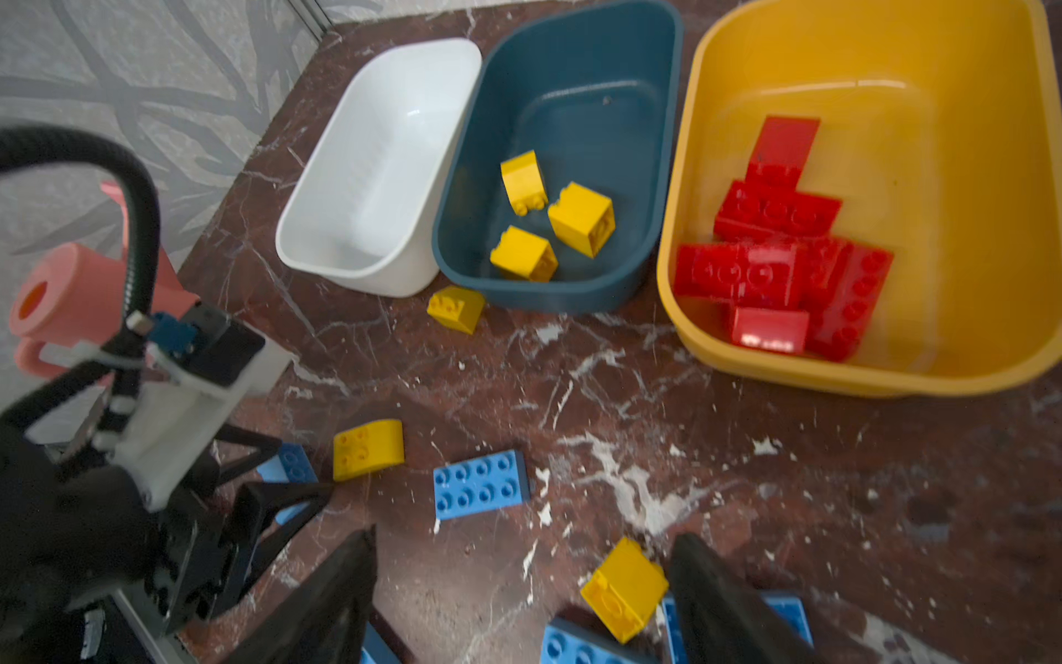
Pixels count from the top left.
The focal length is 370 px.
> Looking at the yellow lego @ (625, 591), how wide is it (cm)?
About 4.3 cm.
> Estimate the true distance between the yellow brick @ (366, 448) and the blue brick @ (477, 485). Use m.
I'd say 0.101 m.
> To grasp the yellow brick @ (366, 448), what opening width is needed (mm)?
About 35 mm.
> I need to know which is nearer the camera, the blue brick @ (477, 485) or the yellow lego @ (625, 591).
That would be the yellow lego.
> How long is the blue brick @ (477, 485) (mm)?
Best guess, 67 mm.
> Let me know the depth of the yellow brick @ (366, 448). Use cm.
Somewhere near 29.7 cm.
